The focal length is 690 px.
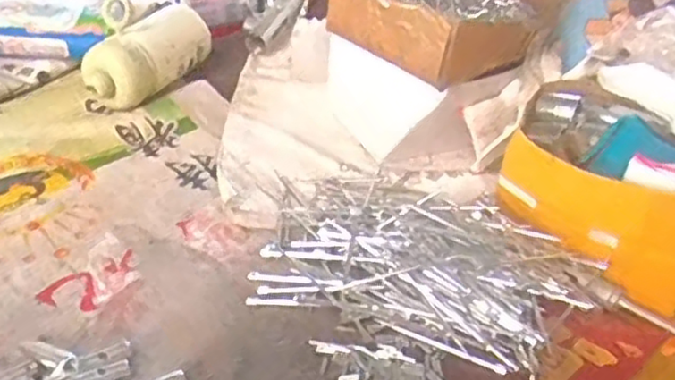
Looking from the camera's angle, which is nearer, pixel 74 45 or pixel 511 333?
pixel 511 333

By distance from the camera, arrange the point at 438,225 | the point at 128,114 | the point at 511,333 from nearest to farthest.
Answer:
the point at 511,333, the point at 438,225, the point at 128,114

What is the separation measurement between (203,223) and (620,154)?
31.8cm

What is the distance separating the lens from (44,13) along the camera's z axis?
2.432 ft

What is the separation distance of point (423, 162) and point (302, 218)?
15.9cm

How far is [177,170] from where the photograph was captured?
601mm

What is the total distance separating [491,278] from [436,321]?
5.1cm

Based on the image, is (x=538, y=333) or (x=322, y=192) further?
(x=322, y=192)

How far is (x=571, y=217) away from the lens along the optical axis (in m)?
0.49

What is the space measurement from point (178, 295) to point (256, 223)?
95 millimetres

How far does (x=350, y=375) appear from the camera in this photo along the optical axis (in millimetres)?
424

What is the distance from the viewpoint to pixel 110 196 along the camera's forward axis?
0.56 m

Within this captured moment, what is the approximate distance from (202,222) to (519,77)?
0.975ft

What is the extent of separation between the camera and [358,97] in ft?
2.19

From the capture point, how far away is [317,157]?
0.62 meters

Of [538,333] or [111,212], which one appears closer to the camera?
[538,333]

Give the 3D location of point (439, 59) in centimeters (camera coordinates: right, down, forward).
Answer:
(8.1, -10.4, 54.9)

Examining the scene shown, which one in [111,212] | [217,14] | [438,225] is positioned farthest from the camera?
[217,14]

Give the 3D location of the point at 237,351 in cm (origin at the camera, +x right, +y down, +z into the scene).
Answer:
(-6.3, 10.2, 43.6)

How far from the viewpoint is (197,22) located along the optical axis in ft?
2.37

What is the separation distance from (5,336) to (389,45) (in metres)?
0.36

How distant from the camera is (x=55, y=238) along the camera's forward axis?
0.52 meters

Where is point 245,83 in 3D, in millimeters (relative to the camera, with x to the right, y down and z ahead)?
(-98, -113, 732)
